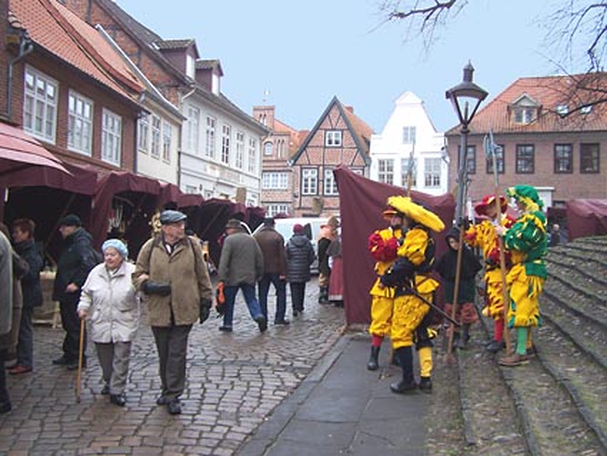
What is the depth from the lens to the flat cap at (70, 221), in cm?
772.0
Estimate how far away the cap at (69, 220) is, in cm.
772.0
